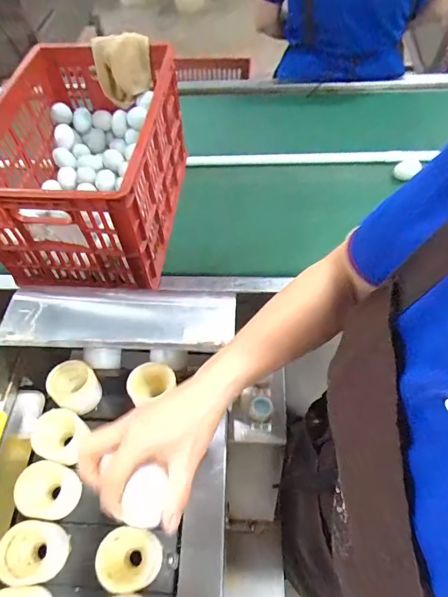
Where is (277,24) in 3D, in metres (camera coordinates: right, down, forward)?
(0.152, -0.793, 1.199)

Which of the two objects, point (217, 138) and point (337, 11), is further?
point (217, 138)

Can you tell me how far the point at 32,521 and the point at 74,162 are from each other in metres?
0.746

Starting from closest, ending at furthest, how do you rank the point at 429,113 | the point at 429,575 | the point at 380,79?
1. the point at 429,575
2. the point at 380,79
3. the point at 429,113

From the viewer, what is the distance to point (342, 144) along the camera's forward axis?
1.326 metres

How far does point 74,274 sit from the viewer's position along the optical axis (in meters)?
0.731

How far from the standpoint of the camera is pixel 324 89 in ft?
3.700

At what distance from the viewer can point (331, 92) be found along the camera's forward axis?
114.8 cm

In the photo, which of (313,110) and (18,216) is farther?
(313,110)

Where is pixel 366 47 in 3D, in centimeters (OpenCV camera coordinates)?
(35.9, -62.7, 103.9)

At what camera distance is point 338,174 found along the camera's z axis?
3.141ft

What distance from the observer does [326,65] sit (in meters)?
1.047

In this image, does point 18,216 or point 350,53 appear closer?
point 18,216

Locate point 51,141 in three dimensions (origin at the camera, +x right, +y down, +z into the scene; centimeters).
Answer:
(-38.7, -34.7, 86.9)

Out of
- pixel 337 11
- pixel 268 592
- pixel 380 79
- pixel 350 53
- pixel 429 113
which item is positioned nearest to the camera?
pixel 268 592

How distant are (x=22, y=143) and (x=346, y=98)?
2.948 ft

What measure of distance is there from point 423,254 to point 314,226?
2.250 feet

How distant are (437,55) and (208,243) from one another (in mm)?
1412

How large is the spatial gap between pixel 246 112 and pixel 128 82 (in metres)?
0.415

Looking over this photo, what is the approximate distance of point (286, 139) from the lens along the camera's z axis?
1.284m

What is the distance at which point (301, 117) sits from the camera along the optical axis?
1213 mm

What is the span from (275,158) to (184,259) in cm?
39.3

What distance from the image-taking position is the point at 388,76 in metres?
1.151
